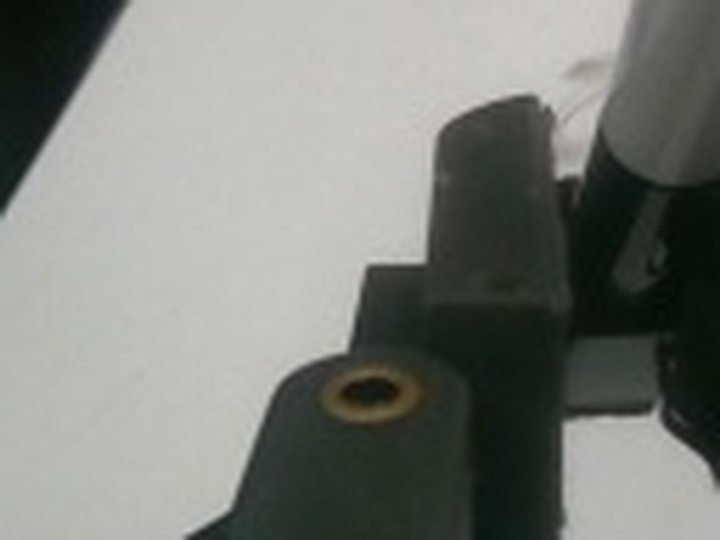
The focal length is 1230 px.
So how far away from us is the surface at (x=126, y=194) in this picture? Measure in meters. -> 0.257
At what distance from the camera does the surface at (x=194, y=340) appear? Measure in meters. -> 0.230
Is the surface at (x=272, y=239) set back farther from the camera than the surface at (x=649, y=368)? -> yep
How far is the surface at (x=115, y=537) from me, looking through this camera? Measure in meters. -> 0.225
quick q: the surface at (x=255, y=53) under 0.1m from the cam? -> nope
